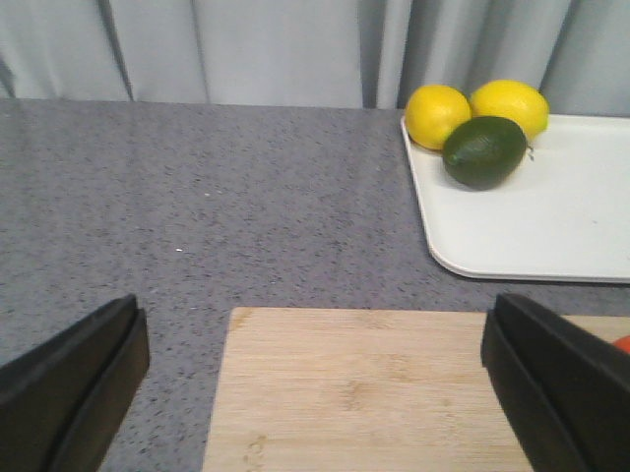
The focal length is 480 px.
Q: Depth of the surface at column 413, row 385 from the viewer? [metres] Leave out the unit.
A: 0.292
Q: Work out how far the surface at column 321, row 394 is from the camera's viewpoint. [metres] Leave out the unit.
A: 0.284
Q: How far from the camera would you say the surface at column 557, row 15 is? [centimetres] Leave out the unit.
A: 54.9
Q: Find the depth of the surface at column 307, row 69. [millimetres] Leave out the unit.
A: 567
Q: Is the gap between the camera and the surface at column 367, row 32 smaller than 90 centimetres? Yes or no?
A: yes
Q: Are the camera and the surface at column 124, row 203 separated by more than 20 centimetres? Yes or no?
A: yes
